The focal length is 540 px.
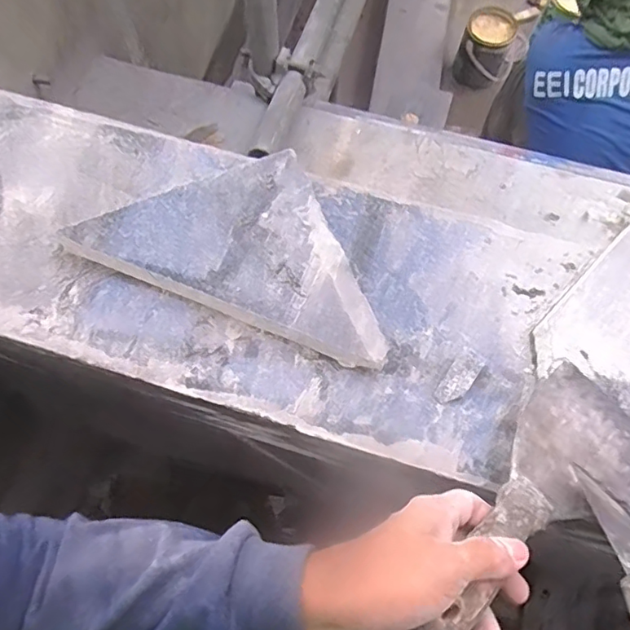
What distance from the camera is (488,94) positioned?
1925 mm

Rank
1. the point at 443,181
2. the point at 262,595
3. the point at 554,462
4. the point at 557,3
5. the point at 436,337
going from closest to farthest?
1. the point at 262,595
2. the point at 554,462
3. the point at 436,337
4. the point at 443,181
5. the point at 557,3

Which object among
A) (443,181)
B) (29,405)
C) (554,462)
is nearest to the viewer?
(554,462)

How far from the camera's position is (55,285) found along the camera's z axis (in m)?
0.401

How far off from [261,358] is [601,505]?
233mm

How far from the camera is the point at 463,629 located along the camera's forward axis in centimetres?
28.6

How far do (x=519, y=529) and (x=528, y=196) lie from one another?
0.721m

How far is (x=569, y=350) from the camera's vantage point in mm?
376

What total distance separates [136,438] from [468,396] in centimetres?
98.9

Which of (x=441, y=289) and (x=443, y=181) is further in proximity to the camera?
(x=443, y=181)

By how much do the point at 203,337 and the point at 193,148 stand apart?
6.44 inches

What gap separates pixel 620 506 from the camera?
32.2 centimetres

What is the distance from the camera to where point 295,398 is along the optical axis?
377mm

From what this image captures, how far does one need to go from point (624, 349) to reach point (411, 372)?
0.146m

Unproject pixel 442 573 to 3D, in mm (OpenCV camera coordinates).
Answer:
(64, 130, 263)

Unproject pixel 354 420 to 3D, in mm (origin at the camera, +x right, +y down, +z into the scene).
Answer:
(28, 74, 373)

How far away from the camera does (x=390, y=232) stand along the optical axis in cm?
43.0

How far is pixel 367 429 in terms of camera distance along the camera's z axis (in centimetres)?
37.0

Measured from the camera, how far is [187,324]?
394mm

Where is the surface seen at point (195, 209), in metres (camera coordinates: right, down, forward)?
(-0.091, -0.079, 0.410)

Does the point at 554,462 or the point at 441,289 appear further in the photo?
the point at 441,289

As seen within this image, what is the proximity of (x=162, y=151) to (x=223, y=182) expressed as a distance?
7.2cm

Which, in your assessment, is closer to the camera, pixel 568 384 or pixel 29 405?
pixel 568 384
